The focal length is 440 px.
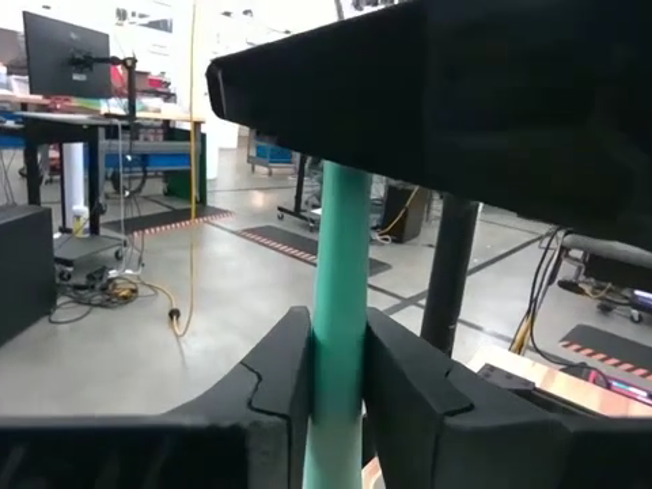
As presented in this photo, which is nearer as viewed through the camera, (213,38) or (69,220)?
(69,220)

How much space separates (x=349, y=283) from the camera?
8.9cm

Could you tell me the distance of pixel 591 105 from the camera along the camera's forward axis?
0.070 meters

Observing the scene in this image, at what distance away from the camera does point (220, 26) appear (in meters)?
5.178

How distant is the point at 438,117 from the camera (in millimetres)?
72

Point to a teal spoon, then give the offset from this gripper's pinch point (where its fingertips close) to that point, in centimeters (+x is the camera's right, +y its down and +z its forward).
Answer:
(340,258), offset (0.1, -1.7, -2.1)

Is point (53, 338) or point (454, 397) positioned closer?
point (454, 397)

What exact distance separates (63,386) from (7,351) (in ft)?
1.339

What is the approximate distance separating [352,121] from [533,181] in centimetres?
3.1

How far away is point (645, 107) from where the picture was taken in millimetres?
65

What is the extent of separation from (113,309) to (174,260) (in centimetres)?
83.4

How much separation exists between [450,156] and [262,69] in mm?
34

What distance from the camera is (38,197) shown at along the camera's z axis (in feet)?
8.559

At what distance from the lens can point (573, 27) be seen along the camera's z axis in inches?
2.61

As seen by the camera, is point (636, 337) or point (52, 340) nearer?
point (52, 340)

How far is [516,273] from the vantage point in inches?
153.53

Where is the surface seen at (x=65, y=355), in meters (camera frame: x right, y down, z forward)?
(-1.181, 0.502, 1.900)

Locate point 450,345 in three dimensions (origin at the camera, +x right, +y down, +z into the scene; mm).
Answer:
(525, 431, 1911)
